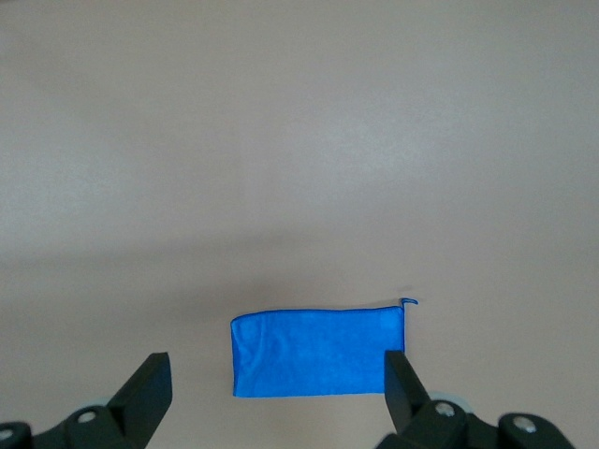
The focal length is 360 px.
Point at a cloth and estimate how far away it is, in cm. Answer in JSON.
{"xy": [290, 353], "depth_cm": 61.6}
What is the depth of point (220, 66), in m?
0.566
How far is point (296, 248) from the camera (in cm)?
59.7
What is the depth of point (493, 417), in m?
0.616
